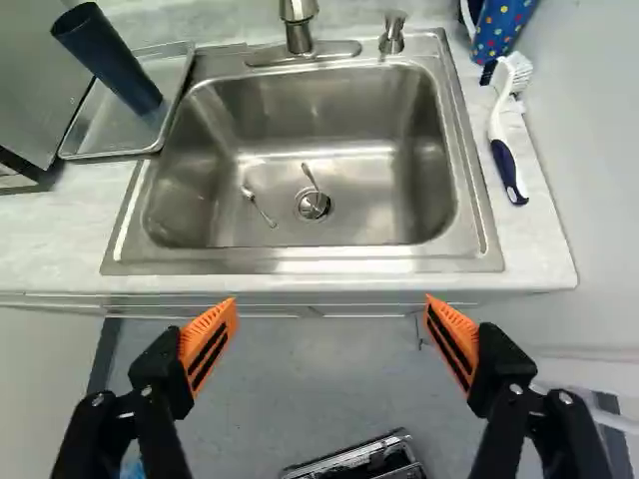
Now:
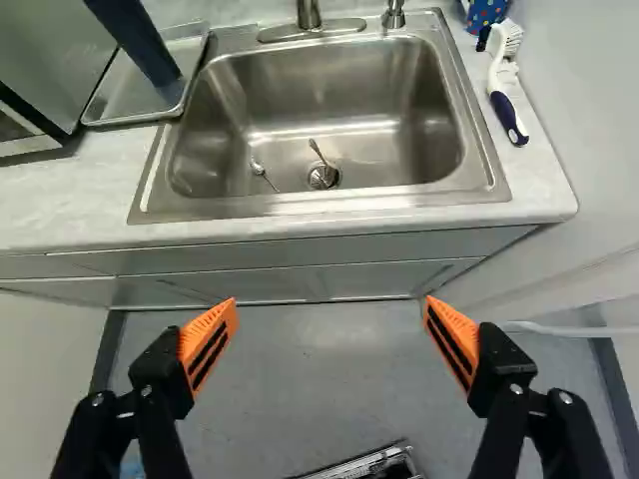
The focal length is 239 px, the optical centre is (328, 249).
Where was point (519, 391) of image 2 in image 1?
on the gripper
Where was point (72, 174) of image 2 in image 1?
[49, 211]
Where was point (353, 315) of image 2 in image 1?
[347, 329]
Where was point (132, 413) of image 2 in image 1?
on the gripper
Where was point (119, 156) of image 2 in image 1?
[97, 193]
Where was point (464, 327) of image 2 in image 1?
on the gripper
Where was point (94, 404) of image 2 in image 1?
on the gripper
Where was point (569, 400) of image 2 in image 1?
on the gripper
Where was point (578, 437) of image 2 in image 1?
on the gripper
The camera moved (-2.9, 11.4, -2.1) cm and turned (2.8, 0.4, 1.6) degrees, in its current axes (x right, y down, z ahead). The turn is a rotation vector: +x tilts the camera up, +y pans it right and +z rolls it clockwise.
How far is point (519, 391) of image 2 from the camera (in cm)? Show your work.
Same point in image 1: it moves with the camera, so can't triangulate
Depth by eye ≈ 10.2 cm
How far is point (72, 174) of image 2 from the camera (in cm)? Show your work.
Same point in image 1: (49, 211)
Lens distortion: too large to triangulate
Depth by eye ≈ 46.3 cm
